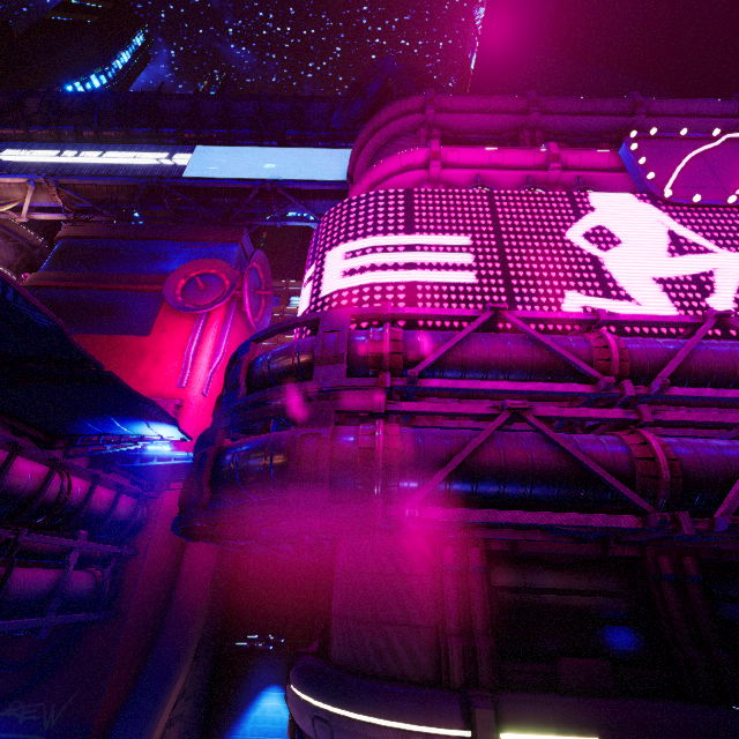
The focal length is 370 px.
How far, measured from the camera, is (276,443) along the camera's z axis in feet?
24.0

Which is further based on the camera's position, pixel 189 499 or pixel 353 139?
pixel 353 139

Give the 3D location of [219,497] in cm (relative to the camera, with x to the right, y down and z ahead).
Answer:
(-327, 279, 807)

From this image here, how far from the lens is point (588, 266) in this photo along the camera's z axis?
37.4 ft

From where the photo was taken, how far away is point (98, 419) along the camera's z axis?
33.0 ft

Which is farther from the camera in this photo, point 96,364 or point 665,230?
point 665,230

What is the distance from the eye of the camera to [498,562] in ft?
30.0

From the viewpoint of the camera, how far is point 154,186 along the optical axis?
27203 millimetres

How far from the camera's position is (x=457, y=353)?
27.2ft

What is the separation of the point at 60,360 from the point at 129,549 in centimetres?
1155

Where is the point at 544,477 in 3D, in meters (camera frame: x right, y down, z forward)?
(3.15, 1.94, 6.65)

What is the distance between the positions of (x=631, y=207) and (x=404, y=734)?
16.1 meters

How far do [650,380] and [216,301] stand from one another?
20.1m

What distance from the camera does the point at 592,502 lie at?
6.84 meters

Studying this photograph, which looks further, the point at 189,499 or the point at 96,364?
the point at 189,499

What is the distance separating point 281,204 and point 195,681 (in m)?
28.2

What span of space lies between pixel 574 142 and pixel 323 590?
86.1 feet

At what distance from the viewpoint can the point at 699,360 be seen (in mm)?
8180

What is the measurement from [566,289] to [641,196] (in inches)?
227

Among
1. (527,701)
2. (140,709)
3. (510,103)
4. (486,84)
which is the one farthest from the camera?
(486,84)

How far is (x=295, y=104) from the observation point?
27.8 m

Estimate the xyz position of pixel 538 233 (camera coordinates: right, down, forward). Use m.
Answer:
(5.56, -4.46, 12.14)

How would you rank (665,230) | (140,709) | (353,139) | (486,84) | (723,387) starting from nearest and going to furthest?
1. (723,387)
2. (665,230)
3. (140,709)
4. (353,139)
5. (486,84)
